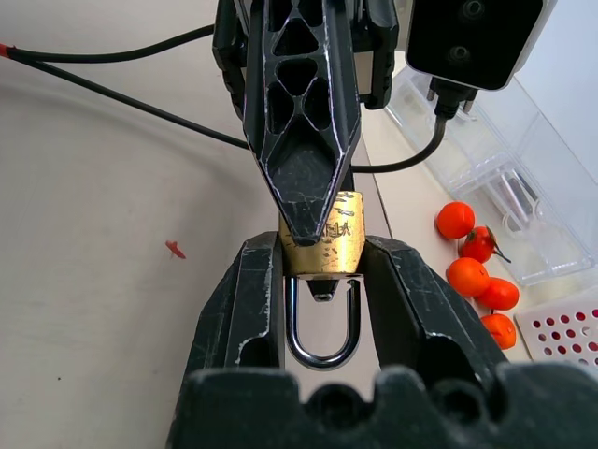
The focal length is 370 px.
> Work out how far pixel (116, 101) is from the camera's viewpoint. A rough figure will do. Spell it out.
Twenty-four centimetres.
> Which is nearest the camera out of pixel (170, 117) and pixel (76, 386)?
Pixel (76, 386).
> What's the 3D distance pixel (148, 179) to pixel (285, 179)? A rough figure will do. Spell it out.
Eighteen centimetres.
> Of pixel (194, 158) and pixel (285, 179), which has the smaller depth?
Pixel (285, 179).
> Which is closer to where the photo was taken from, pixel (148, 179) or pixel (277, 132)?
Pixel (277, 132).
> How far do you reckon pixel (194, 158) is from pixel (277, 132)? A rough figure will do. Spell it out.
Nineteen centimetres.
